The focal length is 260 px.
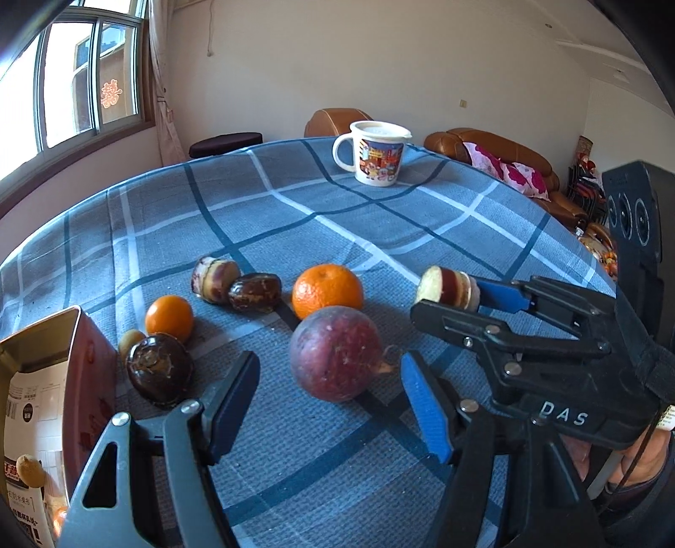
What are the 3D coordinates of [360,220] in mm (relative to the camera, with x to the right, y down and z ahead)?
(37, -82, 301)

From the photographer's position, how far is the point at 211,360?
5.99 inches

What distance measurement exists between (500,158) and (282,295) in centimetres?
296.1

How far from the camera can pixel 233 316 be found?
182 millimetres

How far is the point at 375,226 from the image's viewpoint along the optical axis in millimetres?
292

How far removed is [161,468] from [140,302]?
14.1 centimetres

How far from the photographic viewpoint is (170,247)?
24.3 cm

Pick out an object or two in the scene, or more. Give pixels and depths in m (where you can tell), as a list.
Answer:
- small brown fruit (30, 470)
- metal tin (38, 380)
- sofa (500, 153): 2.042 m
- lidded cartoon mug (378, 152): 0.353 m
- dark brown fruit (160, 371): 0.117 m
- round purple fruit (336, 354): 0.115 m

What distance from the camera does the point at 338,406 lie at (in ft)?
0.449

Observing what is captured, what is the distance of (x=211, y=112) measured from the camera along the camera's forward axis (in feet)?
5.821

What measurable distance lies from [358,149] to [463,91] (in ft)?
8.978

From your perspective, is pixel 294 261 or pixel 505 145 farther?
pixel 505 145

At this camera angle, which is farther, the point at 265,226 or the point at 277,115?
the point at 277,115

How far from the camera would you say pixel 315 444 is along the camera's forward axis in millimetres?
119

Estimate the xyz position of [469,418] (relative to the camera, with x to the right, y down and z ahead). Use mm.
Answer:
(45, 42, 66)

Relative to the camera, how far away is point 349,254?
240 mm

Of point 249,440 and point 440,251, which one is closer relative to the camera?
point 249,440

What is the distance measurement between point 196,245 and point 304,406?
0.206 metres
